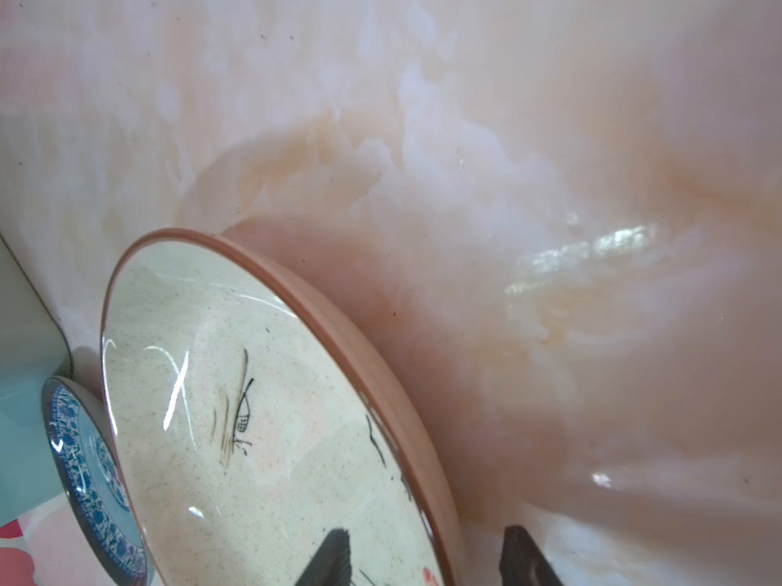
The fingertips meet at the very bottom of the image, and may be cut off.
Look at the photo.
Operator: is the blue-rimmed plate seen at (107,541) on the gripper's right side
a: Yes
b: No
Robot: b
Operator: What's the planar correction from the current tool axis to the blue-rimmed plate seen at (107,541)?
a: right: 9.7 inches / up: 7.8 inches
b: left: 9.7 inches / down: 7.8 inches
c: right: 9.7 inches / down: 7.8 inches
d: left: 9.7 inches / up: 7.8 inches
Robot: b
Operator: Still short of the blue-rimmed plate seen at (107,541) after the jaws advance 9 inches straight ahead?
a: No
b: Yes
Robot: a
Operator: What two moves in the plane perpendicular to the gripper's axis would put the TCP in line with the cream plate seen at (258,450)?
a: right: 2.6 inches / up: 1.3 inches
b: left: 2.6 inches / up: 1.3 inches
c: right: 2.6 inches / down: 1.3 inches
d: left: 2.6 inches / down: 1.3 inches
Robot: d
